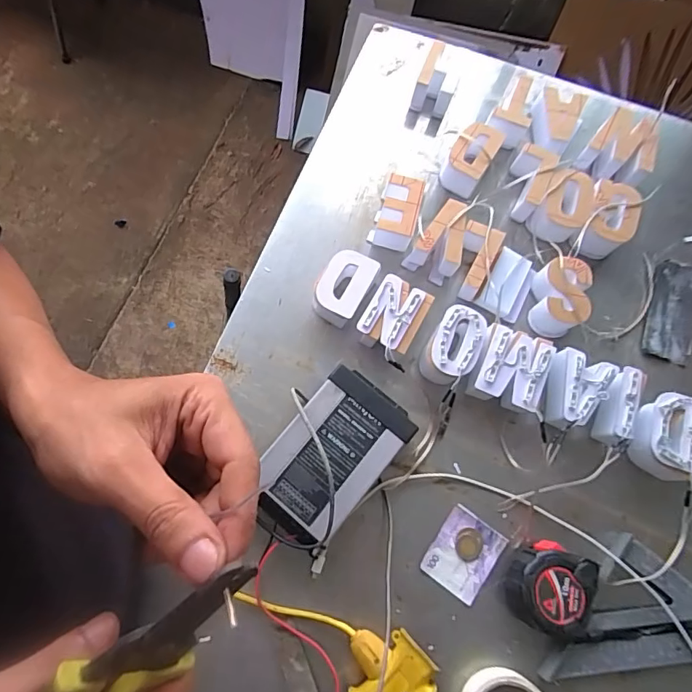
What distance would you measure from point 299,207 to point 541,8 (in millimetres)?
1090

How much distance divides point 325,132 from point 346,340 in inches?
13.03

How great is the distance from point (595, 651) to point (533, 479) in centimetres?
17.7

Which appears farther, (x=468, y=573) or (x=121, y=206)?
(x=121, y=206)

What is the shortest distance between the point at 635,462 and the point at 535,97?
522 mm

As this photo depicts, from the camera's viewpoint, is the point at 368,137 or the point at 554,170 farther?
the point at 368,137

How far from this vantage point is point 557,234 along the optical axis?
0.659 metres

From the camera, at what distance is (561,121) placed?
0.665 metres

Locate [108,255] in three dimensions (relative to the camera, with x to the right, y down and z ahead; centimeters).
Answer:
(-73.7, -28.3, 139.9)

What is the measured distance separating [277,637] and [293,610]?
30 millimetres

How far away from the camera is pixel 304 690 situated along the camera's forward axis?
485 millimetres

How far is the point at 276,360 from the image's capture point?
0.596 metres

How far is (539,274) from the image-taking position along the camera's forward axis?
636 millimetres

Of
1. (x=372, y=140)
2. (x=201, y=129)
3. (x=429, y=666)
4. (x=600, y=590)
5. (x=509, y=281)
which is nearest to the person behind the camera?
(x=429, y=666)

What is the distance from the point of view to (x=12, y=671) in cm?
18.4

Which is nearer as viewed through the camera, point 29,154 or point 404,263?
point 404,263

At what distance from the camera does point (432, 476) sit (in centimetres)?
57.0

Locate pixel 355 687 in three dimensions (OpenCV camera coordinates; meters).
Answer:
(0.006, 0.336, 0.484)

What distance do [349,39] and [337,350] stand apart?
119.6 cm

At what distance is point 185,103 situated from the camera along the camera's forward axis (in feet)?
5.269

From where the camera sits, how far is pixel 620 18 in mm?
1256

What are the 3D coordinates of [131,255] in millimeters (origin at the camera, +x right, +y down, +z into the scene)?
(-662, -279, 1399)

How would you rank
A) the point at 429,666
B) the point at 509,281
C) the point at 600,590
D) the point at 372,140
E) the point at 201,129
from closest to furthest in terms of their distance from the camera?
the point at 429,666 < the point at 600,590 < the point at 509,281 < the point at 372,140 < the point at 201,129
